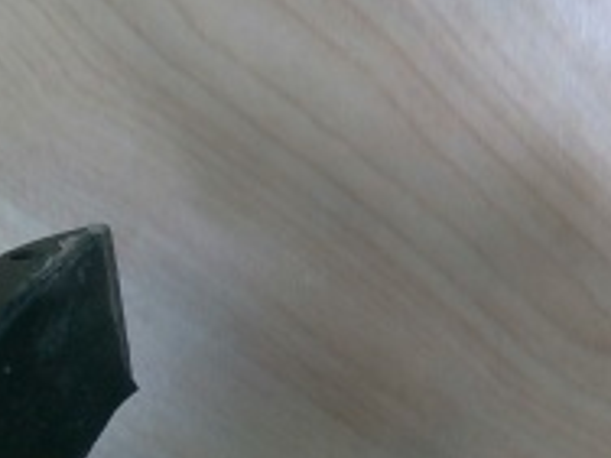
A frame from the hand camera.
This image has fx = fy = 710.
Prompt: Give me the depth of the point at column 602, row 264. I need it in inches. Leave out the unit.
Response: 4.7

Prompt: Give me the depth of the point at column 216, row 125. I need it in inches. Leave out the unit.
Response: 4.6

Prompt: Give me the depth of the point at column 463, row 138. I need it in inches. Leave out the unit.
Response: 4.5

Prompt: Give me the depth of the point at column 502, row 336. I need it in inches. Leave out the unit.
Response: 4.9

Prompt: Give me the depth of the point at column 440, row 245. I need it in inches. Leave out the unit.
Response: 4.7

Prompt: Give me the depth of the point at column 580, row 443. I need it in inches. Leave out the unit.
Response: 5.1

